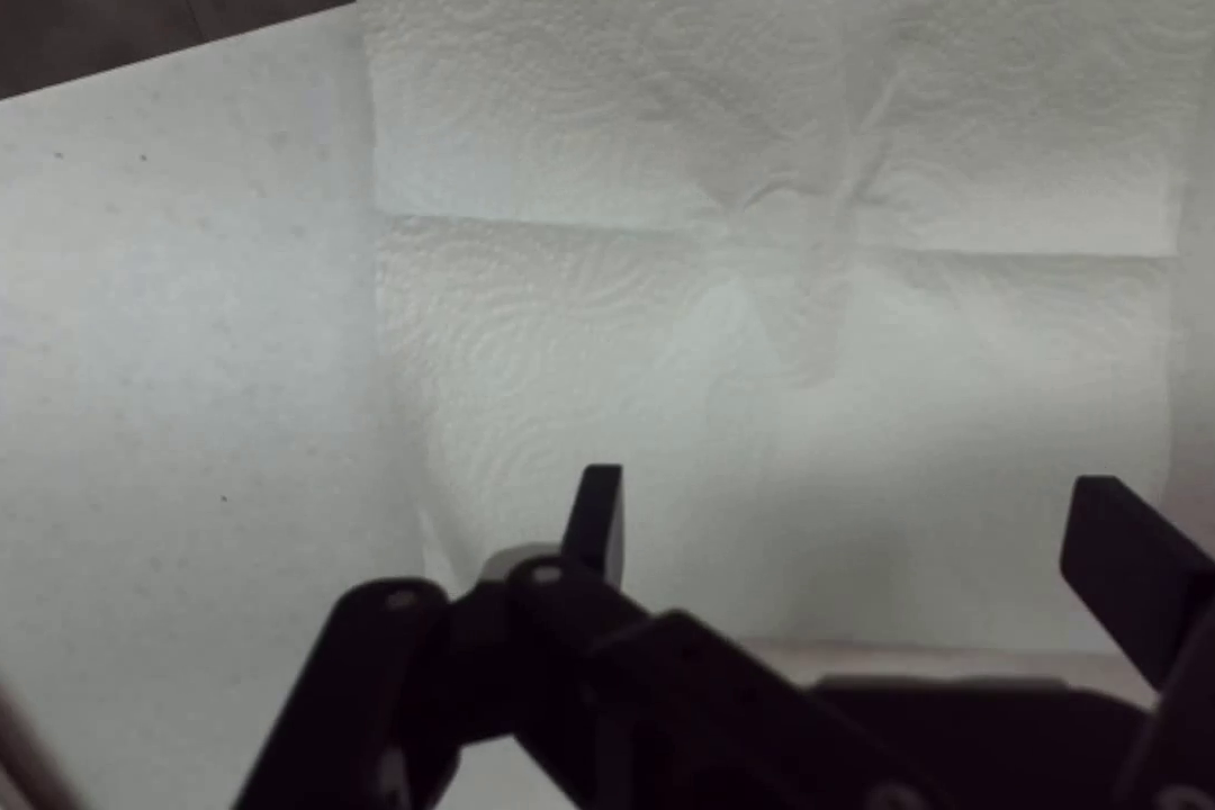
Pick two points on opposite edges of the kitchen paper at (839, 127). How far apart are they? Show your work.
Physical size ≈ 22.3 cm
Endpoints: (376, 127), (1188, 127)
Size in pixels = 1188 − 376 = 812 px
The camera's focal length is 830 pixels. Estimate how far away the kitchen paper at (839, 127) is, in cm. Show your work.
Distance = focal length × physical size / size in pixels = 830 × 22.3 / 812 = 22.8 cm
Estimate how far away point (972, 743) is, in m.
0.087
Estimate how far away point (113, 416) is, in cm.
26.7
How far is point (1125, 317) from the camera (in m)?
0.245
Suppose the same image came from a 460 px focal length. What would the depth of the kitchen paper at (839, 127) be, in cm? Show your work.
Distance = focal length × physical size / size in pixels = 460 × 22.3 / 812 = 12.6 cm
